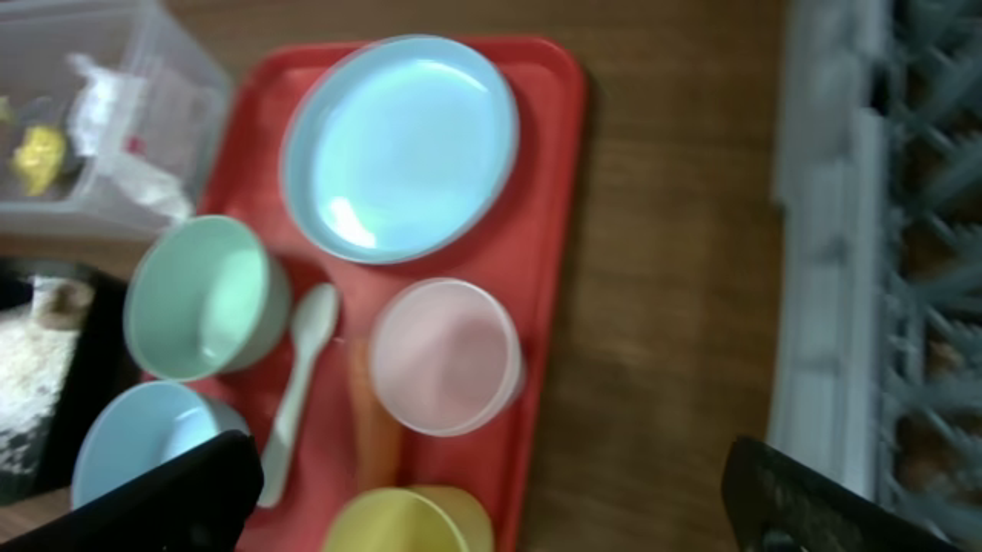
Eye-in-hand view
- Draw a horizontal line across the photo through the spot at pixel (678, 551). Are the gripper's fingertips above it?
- Yes.
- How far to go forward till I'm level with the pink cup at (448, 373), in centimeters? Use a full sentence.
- The axial distance from the jaws to the pink cup at (448, 373) is 19.6cm.
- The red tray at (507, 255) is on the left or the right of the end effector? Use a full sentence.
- To grasp the red tray at (507, 255), the jaws have to slide right.
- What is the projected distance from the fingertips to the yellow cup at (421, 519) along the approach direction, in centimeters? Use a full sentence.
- Looking down the gripper's axis, the fingertips are behind the yellow cup at (421, 519) by 12.8cm.
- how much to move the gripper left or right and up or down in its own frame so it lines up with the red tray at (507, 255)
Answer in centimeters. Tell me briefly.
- Move the gripper 1.3cm right and 5.8cm down.
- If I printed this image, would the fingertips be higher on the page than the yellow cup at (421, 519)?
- Yes.
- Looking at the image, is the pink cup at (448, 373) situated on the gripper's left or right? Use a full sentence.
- With respect to the fingers, the pink cup at (448, 373) is located on the left.
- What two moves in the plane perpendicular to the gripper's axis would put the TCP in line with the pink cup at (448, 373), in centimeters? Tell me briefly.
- Move 2.5cm left and 12.1cm down.
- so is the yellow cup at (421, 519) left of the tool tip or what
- Yes
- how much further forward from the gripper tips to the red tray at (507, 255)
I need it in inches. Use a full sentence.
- Moving straight along its axis, the tool tip reaches the level of the red tray at (507, 255) after 9.6in.
